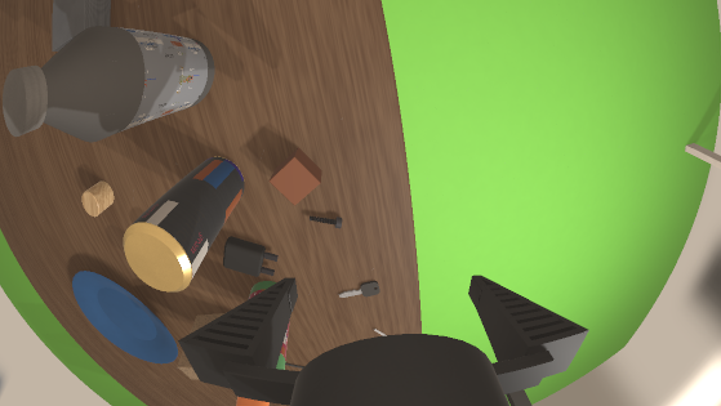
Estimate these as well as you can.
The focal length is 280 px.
Which of these two is further from the camera: the point at (466, 285), the cylinder @ (97, 199)? the point at (466, 285)
Tell me how much more distant the bolt @ (328, 221) is than the bottle @ (108, 83). approx. 18.8 centimetres
What's the distance from my viewpoint to the charger @ (246, 257)? approx. 26.9 centimetres
Does the key @ (364, 290) fall at a range of less than 70 centimetres from the camera? Reply YES or NO. YES
distance from camera to the block @ (296, 177)? approx. 22.4 centimetres
Guess how far the can @ (183, 224) is from the lens. approx. 14.2 centimetres
